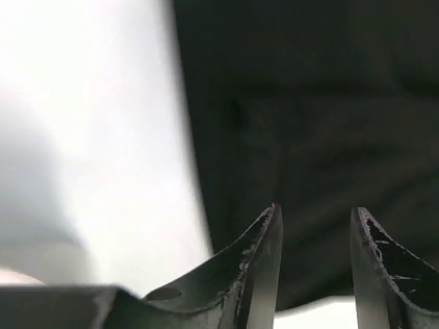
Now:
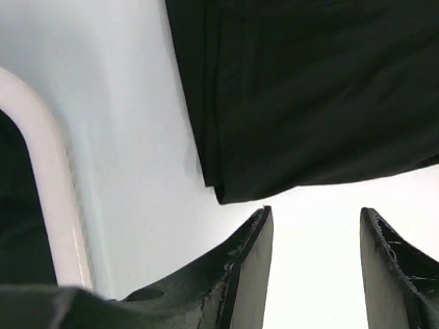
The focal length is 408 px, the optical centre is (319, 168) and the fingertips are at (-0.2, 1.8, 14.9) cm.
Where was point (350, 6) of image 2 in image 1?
[372, 139]
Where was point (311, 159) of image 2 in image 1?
[338, 274]
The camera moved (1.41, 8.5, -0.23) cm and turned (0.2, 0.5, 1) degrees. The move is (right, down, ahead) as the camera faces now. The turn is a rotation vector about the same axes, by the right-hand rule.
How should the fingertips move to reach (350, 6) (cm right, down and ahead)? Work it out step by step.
In image 1: (372, 139)
Lens distortion: small
Without the rotation = (372, 139) rotated by (-0.2, -0.5, -1) degrees = (368, 140)
Shift in y = 140 - 6 = 134 px
Pixels from centre = 140 - 168 = -28 px
Depth = (focal length × move down - pixels from centre × move ahead) / shift = (408 × 8.5 - (-28) × (-0.23)) / 134 = (3468 - 6.44) / 134 = 3461.56 / 134 = 25.8 cm
Right of the camera = (x - centre x) × depth / focal length = (350 - 319) × 25.8 / 408 = 2.0 cm
Down from the camera = (y - centre y) × depth / focal length = (6 - 168) × 25.8 / 408 = -10.2 cm
Offset = (right, down, depth) - fingertips = (2.0, -10.2, 25.8) - (-0.2, 1.8, 14.9) = (2.2, -12.0, 10.9) cm
Between the fingers? no
